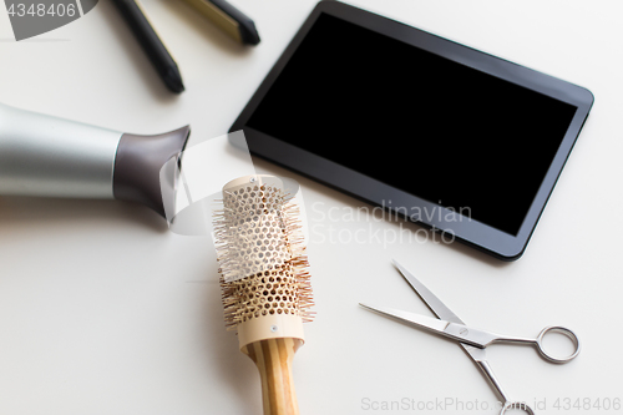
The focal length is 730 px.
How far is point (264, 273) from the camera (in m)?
0.447
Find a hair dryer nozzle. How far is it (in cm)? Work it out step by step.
Pixel: (146, 166)
Opposite edges: (125, 200), (186, 126)
Size in the image = √((186 - 125)² + (200 - 126)²) = 96 px
Physical size ≈ 6.6 cm
Depth = focal length · physical size / size in the image = 730 · 6.6 / 96 = 50.2 cm
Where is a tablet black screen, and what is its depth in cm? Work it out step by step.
Pixel: (416, 122)
Opposite edges: (279, 75), (548, 165)
Size in the image = √((548 - 279)² + (165 - 75)²) = 284 px
Physical size ≈ 21.1 cm
Depth = focal length · physical size / size in the image = 730 · 21.1 / 284 = 54.2 cm
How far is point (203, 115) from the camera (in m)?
0.567
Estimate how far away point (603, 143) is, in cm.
53.9
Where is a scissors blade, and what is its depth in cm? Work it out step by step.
Pixel: (436, 325)
Opposite edges: (359, 304), (490, 340)
Size in the image = √((490 - 359)² + (340 - 304)²) = 136 px
Physical size ≈ 8.8 cm
Depth = focal length · physical size / size in the image = 730 · 8.8 / 136 = 47.2 cm
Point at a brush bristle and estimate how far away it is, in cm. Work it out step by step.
Pixel: (262, 256)
Opposite edges: (251, 183), (269, 314)
Size in the image = √((269 - 251)² + (314 - 183)²) = 132 px
Physical size ≈ 8.2 cm
Depth = focal length · physical size / size in the image = 730 · 8.2 / 132 = 45.3 cm
